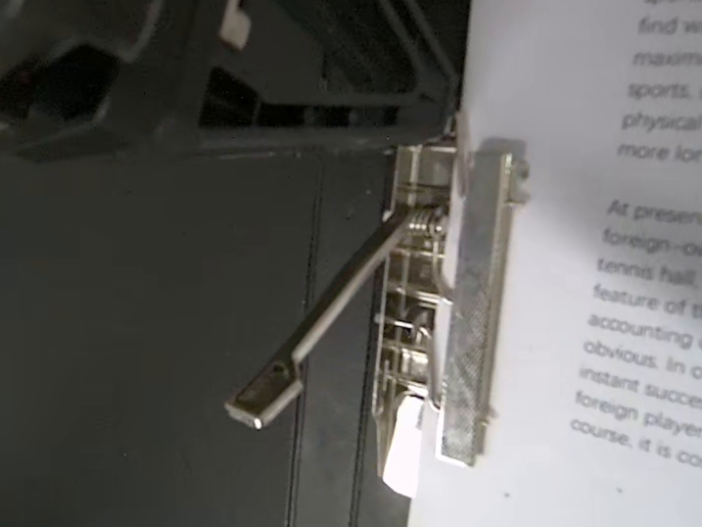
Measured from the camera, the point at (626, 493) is 15.9 centimetres away.
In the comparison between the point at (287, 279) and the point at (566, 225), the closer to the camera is the point at (566, 225).
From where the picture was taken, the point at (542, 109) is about 15.9 centimetres away.
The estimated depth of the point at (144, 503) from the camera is 23.8 centimetres.
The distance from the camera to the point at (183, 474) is 22.6 centimetres.
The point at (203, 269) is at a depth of 21.4 centimetres.
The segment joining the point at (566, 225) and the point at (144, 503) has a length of 17.4 centimetres.
